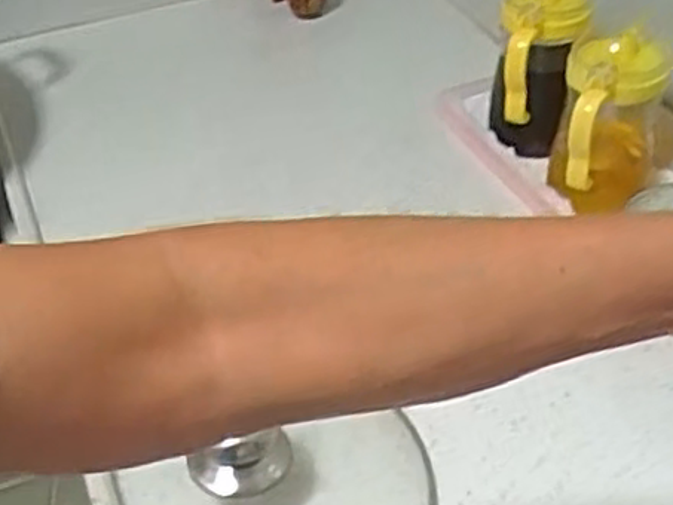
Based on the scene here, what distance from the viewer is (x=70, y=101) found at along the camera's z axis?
1.20m

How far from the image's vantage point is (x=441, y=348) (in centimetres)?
31.1

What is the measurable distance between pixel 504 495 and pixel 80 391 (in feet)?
1.42

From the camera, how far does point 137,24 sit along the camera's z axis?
123.1 centimetres

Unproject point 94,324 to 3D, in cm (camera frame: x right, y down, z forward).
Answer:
(-7.1, 2.1, 28.2)

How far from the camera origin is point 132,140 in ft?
4.18

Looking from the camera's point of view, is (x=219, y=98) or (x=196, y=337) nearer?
(x=196, y=337)

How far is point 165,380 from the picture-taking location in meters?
0.30

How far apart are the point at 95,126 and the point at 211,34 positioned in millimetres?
193

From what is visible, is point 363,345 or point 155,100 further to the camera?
point 155,100

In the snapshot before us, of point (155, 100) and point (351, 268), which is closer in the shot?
point (351, 268)

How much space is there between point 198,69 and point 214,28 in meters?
0.06

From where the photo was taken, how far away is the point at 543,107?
0.90 meters

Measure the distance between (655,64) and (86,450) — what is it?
63.0 cm

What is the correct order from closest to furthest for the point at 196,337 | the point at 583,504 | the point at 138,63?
1. the point at 196,337
2. the point at 583,504
3. the point at 138,63

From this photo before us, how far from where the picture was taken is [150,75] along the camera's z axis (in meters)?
1.27

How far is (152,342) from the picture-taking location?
29.6 cm

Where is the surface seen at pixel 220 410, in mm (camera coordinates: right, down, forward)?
(-37, 51, 309)

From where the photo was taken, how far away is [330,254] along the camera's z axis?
314mm

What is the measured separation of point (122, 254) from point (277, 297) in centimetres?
5.1

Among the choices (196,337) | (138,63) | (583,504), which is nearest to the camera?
(196,337)

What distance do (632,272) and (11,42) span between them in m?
1.01

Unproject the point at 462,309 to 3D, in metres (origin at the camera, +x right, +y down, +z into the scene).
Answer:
(0.040, 0.018, 0.310)
